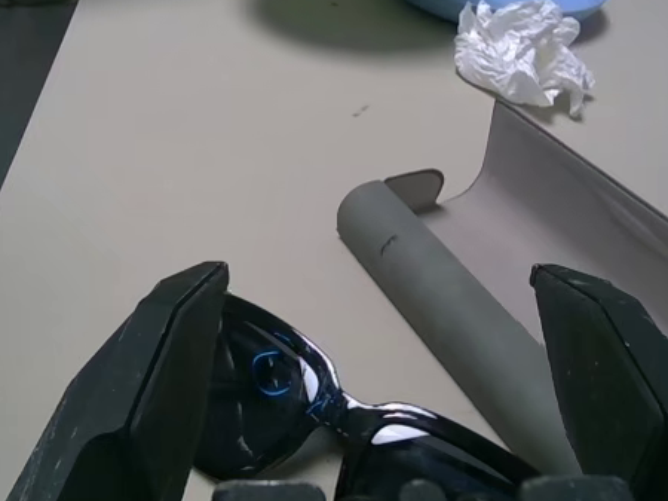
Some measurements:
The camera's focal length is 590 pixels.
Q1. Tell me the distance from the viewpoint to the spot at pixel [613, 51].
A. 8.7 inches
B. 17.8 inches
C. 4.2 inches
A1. B. 17.8 inches

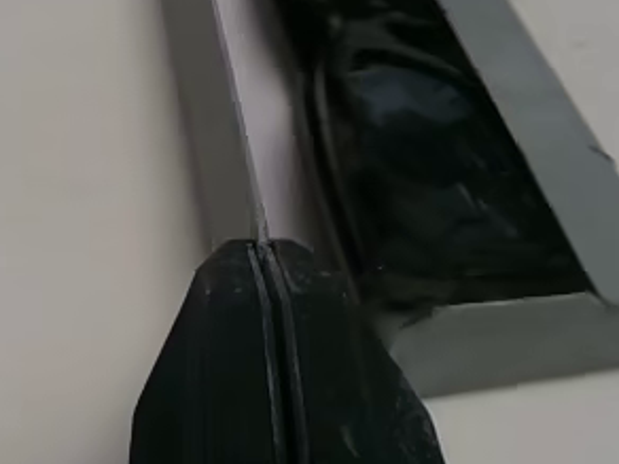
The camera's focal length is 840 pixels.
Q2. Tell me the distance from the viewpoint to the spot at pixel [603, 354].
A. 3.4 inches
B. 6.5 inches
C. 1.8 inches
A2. B. 6.5 inches

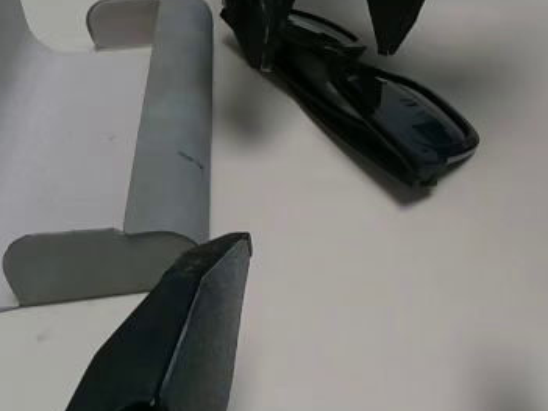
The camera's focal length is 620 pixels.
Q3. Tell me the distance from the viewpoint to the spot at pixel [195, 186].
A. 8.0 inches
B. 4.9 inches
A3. A. 8.0 inches

